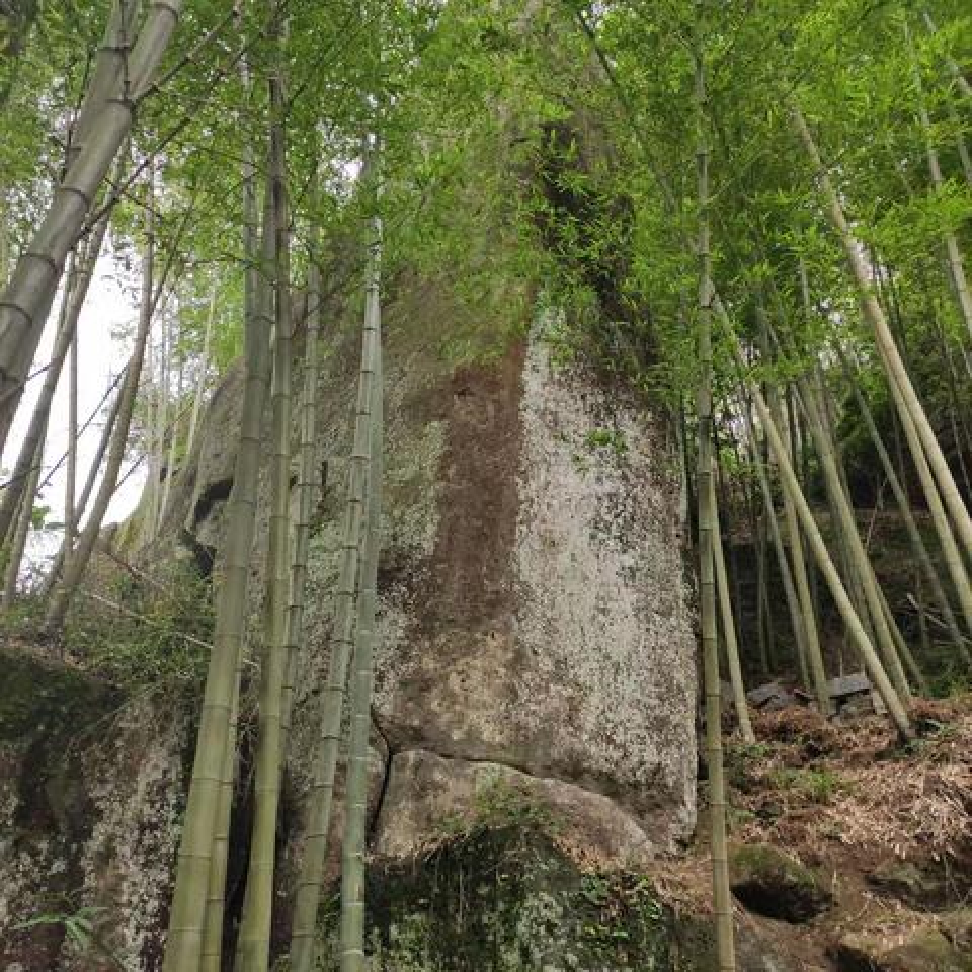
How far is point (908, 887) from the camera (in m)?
3.244
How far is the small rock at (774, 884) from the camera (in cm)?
319.1
